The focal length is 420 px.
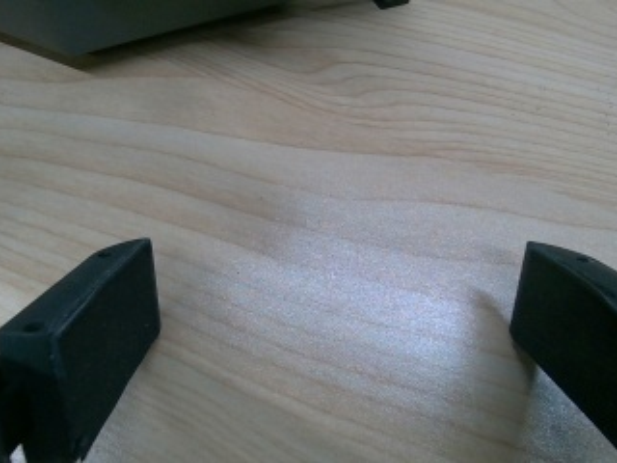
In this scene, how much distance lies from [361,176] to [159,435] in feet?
0.204

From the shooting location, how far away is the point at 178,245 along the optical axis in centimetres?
8.1

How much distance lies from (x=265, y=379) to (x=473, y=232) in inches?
1.98

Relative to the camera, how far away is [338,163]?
0.305 feet

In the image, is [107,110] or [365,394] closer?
[365,394]

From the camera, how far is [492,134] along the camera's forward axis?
99 millimetres

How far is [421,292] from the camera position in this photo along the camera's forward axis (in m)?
0.079

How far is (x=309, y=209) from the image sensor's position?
8.7 centimetres

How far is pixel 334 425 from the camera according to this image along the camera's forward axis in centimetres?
6.8

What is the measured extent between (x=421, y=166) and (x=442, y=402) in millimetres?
49

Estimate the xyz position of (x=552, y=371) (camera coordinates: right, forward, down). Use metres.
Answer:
(0.036, 0.062, 0.020)

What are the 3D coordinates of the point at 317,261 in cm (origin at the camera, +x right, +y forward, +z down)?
(0.2, 8.1, 0.6)

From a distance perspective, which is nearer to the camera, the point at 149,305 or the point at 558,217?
the point at 149,305

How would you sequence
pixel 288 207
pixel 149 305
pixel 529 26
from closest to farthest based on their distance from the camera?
pixel 149 305 < pixel 288 207 < pixel 529 26

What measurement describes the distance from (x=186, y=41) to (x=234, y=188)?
0.050 metres

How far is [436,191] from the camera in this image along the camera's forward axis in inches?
3.56

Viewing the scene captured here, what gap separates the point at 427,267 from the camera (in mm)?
82

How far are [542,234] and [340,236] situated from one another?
0.042 meters

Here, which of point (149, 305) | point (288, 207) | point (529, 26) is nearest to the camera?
point (149, 305)

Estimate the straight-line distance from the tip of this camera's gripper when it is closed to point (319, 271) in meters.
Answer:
0.032

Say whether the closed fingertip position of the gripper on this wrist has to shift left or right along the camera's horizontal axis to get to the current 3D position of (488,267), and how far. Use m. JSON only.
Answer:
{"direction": "right", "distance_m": 0.029}

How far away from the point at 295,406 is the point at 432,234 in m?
0.043

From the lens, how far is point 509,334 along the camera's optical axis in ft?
0.250

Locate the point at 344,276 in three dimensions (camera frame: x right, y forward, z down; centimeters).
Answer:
(0.7, 8.0, 0.9)

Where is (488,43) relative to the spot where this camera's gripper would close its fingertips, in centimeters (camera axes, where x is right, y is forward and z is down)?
(4.3, 0.2, -5.8)

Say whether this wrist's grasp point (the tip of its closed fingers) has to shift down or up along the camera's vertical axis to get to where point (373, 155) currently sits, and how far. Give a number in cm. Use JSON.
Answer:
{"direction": "up", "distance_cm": 2.4}

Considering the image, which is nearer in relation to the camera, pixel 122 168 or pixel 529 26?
pixel 122 168
